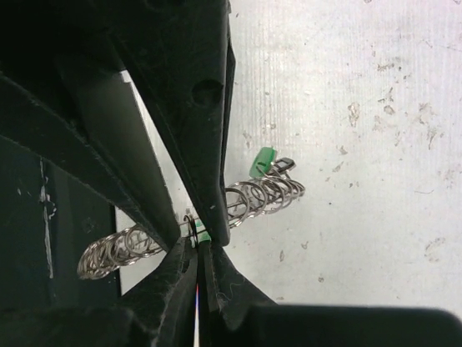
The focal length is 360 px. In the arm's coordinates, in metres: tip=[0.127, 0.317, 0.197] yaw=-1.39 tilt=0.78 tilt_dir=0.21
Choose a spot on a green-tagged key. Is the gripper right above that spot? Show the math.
Green-tagged key: at (264, 158)
Spot straight below the gripper: (205, 199)
Gap right in the image ~ 0.055 m
Gap up in the image ~ 0.038 m
Image right, in the arm's axes = (cos(yaw), sin(yaw)) = (cos(-1.39), sin(-1.39)) = (0.180, -0.984)
Image up, in the arm's axes = (-sin(yaw), cos(yaw)) = (0.984, 0.180)
Move = gap right * image right + gap up * image up = 0.055 * (0.180, -0.984) + 0.038 * (0.984, 0.180) = (0.047, -0.047) m
New position = tip + move = (0.127, 0.317) + (0.047, -0.047) = (0.174, 0.270) m
Length of the move = sqrt(0.047**2 + (-0.047)**2) = 0.066 m
Lined up (within 0.02 m)? 0.066 >= 0.02, so no
